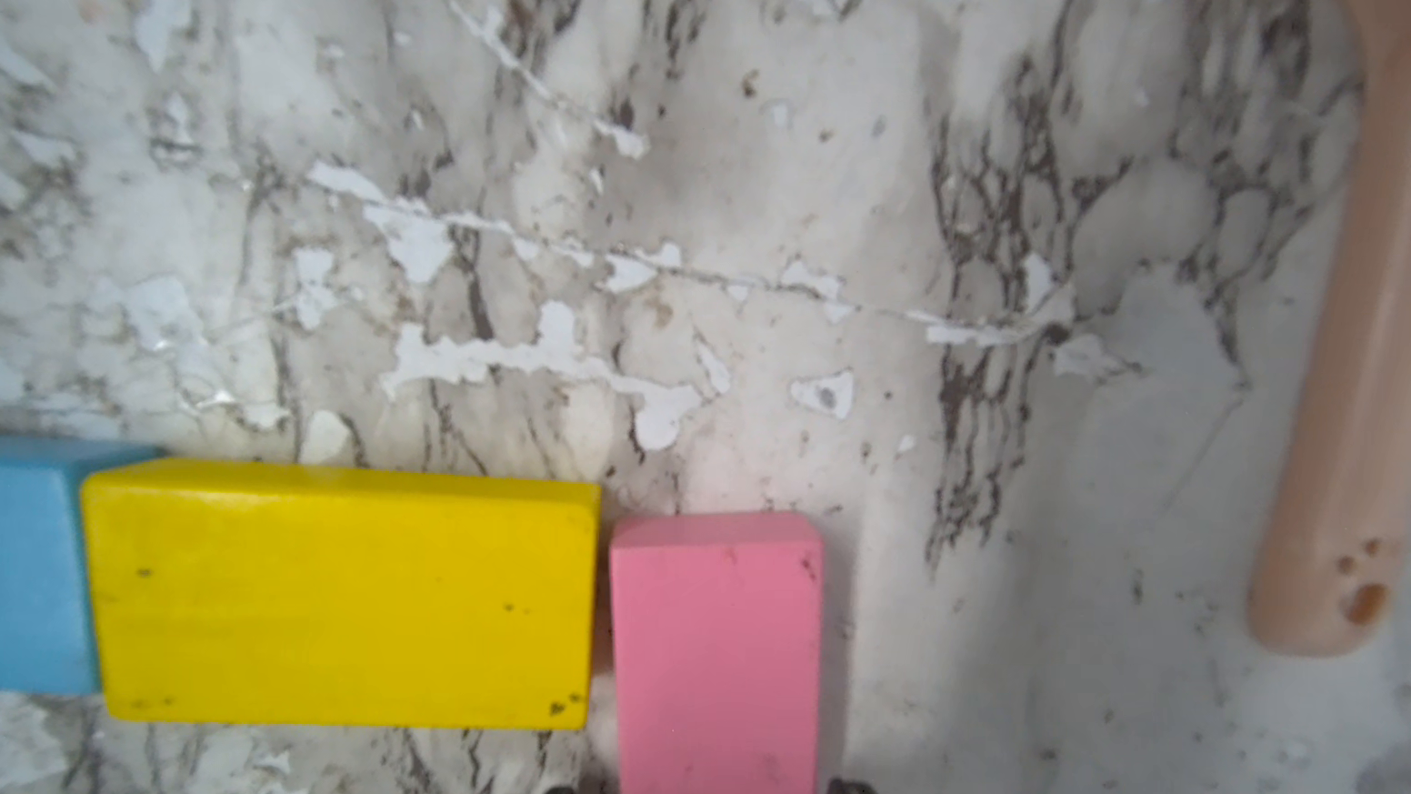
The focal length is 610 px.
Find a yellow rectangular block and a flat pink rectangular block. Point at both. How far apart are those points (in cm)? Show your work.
Yellow rectangular block: pixel (342, 589), depth ≈ 7.6 cm
Flat pink rectangular block: pixel (717, 693), depth ≈ 8.4 cm
Gap across the image ≈ 4.9 cm
Depth gap = 8.4 − 7.6 = 0.8 cm
Straight-line distance = √(gap across the image² + depth gap²) = √(4.9² + 0.8²) = 5.0 cm
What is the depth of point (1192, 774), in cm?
11.4
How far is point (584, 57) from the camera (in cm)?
8.2
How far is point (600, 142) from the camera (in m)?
0.084
